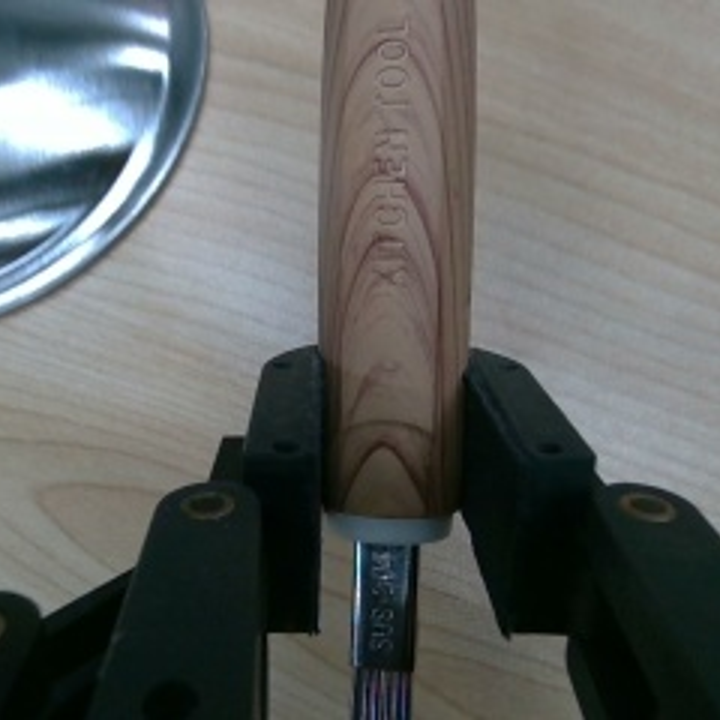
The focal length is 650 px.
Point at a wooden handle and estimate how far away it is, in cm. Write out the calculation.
Pixel: (400, 61)
Edge pixels: (322, 257), (469, 260)
Size in the image = sqrt((469 - 322)^2 + (260 - 257)^2) = 147 px
Real size: about 2.1 cm
Depth = focal length * real size / size in the image = 650 * 2.1 / 147 = 9.3 cm
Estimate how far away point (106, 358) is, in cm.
15.4
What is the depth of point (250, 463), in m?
0.07
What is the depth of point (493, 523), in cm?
8.2
